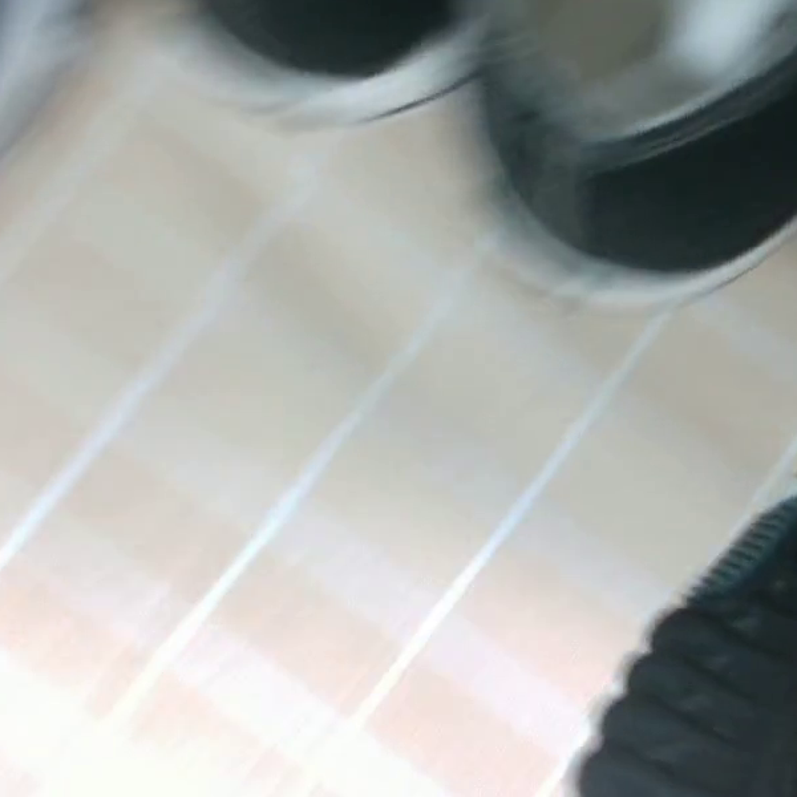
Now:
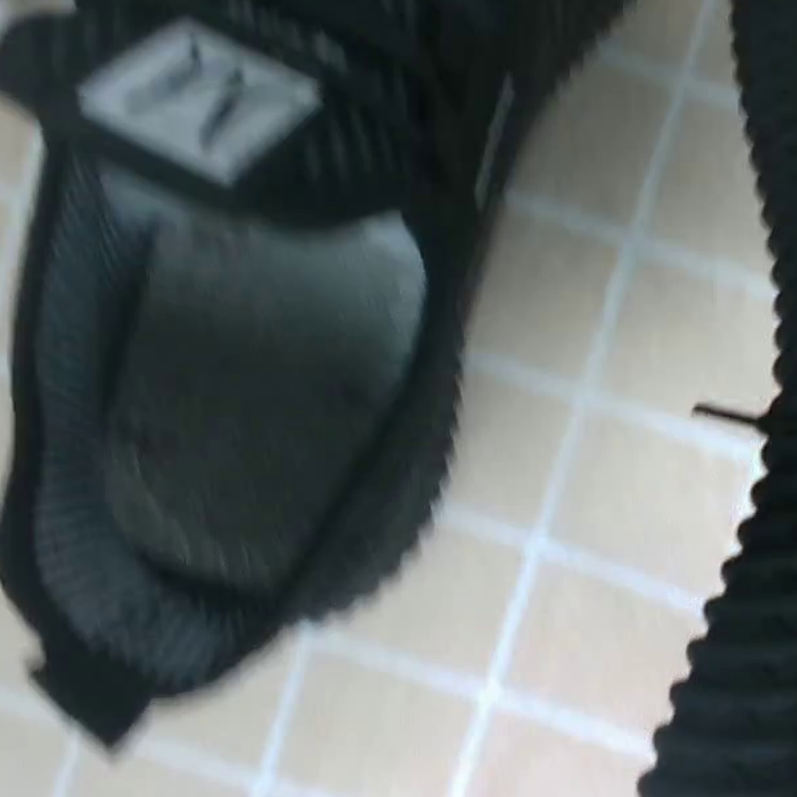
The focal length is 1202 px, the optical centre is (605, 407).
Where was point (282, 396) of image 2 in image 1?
out of view
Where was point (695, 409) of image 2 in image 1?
out of view
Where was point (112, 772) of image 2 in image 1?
out of view
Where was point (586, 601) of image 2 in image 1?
out of view
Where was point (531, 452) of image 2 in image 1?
out of view
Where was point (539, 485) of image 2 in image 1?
out of view
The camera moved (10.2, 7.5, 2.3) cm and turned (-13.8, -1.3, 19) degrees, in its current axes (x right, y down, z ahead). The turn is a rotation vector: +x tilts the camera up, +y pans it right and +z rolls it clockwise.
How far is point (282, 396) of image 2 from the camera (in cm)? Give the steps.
Match in image 1: out of view, so can't triangulate
Depth by eye ~ 27.4 cm
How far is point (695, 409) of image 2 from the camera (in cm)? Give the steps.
Match in image 1: out of view, so can't triangulate
Depth by eye ~ 30.3 cm
